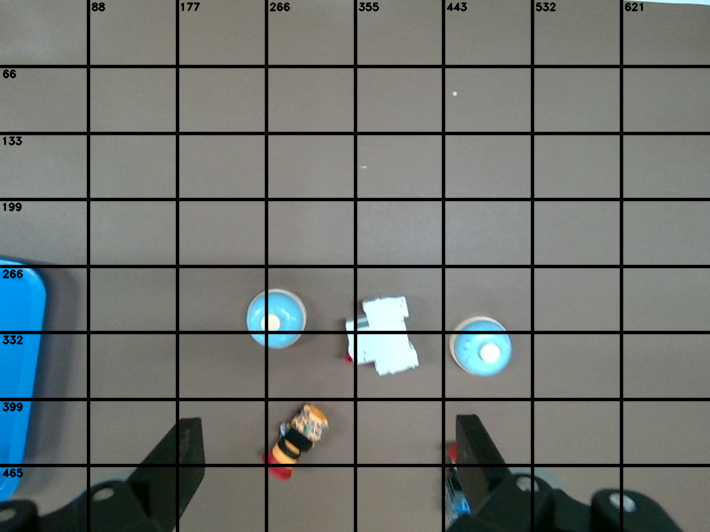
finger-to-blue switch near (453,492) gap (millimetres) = 363
